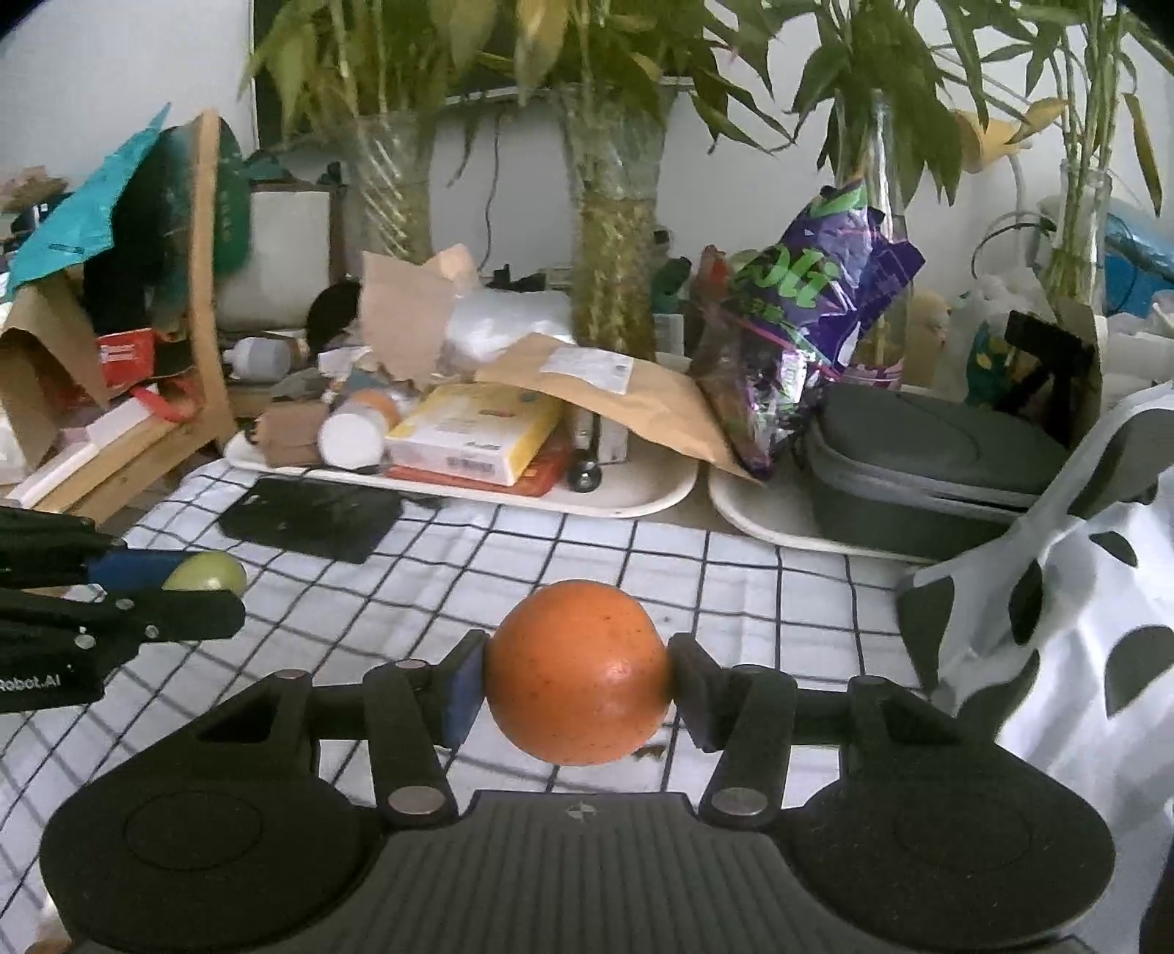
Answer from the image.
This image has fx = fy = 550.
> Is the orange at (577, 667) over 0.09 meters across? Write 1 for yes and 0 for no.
0
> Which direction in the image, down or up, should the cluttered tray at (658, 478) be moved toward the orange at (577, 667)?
down
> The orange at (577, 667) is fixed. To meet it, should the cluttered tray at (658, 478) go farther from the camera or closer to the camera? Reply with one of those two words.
closer
